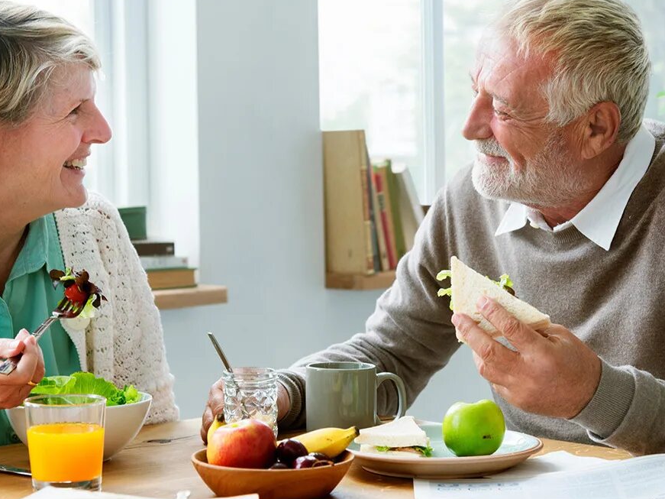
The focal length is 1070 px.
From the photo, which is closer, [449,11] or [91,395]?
[91,395]

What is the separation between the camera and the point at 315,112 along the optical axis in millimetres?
3246

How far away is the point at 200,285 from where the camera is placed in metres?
2.91

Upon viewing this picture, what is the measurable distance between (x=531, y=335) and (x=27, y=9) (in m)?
1.02

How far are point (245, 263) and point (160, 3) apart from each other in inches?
30.3

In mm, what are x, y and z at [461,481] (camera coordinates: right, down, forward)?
(165, 295, 1370)

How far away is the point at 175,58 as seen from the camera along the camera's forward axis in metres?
2.95

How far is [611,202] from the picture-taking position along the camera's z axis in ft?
5.93

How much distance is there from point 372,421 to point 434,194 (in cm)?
224

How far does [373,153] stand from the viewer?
11.9 ft

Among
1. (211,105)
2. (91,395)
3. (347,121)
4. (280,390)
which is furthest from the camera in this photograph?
(347,121)

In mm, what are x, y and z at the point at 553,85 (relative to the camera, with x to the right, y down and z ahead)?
(377, -279, 1827)

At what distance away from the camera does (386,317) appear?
6.69ft

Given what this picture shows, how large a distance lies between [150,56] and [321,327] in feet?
3.18

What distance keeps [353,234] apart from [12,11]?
1.64 metres

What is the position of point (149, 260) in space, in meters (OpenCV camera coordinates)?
(-0.48, 0.03, 2.76)

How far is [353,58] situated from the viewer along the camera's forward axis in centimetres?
354

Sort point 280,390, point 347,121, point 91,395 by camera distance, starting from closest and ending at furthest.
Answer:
point 91,395, point 280,390, point 347,121

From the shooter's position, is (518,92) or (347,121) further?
(347,121)

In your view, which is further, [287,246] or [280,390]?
[287,246]

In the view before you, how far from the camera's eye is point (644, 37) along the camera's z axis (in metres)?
1.90

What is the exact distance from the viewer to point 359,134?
3.20 meters

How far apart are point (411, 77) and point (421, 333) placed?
184 cm
